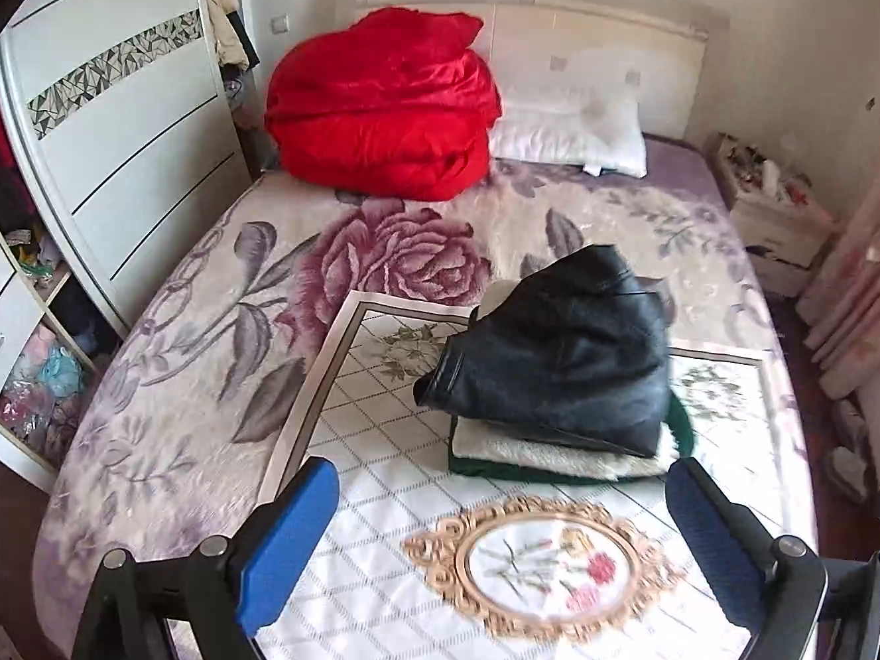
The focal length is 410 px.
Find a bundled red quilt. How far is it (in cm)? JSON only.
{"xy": [382, 104], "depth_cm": 76.8}
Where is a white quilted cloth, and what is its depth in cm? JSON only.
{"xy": [389, 606], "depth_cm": 40.9}
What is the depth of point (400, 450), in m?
0.551
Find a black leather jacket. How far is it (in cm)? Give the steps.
Position in the image: (562, 357)
Opposite edges: (534, 440), (563, 257)
Span in the image = sqrt((563 - 534)^2 + (440 - 257)^2) = 185 px
Actual span ≈ 21.1 cm
Depth = focal length * actual span / span in the image = 410 * 21.1 / 185 = 46.8 cm
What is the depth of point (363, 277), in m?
0.766
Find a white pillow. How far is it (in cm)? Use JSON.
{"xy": [569, 135], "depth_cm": 105.3}
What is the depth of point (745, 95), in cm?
105.0
